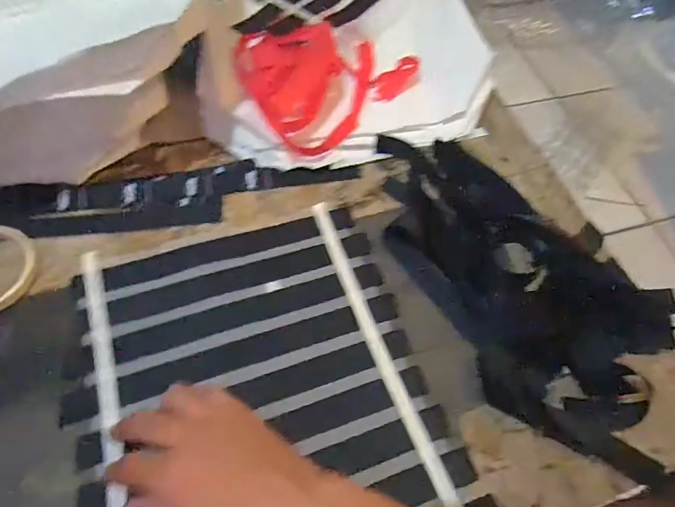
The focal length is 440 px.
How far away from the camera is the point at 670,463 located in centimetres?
35.5

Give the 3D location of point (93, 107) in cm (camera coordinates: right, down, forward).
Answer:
(-25.0, -15.0, 45.0)

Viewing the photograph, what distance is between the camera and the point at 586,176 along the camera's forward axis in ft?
3.261

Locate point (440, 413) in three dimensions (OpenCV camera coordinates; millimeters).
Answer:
(86, 132, 363)

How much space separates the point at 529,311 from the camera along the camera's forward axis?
415 millimetres

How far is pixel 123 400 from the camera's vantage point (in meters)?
0.351

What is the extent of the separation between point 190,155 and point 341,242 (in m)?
0.197

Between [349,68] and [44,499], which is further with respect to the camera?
[349,68]

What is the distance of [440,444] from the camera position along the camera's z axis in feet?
1.144

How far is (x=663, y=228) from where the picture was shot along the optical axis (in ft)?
2.959

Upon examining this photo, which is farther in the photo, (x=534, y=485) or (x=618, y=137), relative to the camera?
(x=618, y=137)

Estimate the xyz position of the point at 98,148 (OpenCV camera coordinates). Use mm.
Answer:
(-252, -111, 463)

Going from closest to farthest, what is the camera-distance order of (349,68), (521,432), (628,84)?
(521,432)
(349,68)
(628,84)

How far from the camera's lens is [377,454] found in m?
0.342

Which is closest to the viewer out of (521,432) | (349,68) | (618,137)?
(521,432)

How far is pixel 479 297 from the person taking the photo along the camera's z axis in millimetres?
423

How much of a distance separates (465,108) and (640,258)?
2.184 feet

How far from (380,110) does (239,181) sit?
182mm

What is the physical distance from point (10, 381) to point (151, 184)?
0.219m

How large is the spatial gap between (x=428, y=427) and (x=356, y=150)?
0.966 ft

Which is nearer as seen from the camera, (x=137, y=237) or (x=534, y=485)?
(x=534, y=485)

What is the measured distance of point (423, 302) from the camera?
1.359 feet

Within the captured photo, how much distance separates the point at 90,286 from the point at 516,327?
1.294ft
